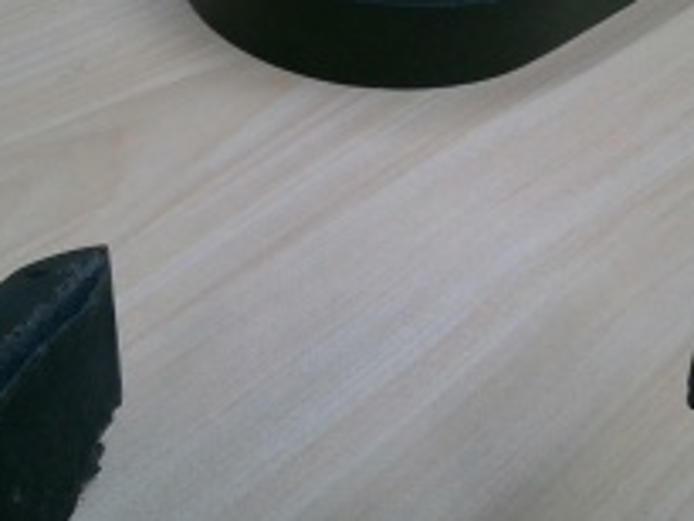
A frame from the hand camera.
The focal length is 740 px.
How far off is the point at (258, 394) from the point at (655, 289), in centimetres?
10.4
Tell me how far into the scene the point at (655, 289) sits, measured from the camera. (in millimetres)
188
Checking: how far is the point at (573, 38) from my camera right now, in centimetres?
24.9
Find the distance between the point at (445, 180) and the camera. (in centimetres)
20.8
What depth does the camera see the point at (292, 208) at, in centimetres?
20.0
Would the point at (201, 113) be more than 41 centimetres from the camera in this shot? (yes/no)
no
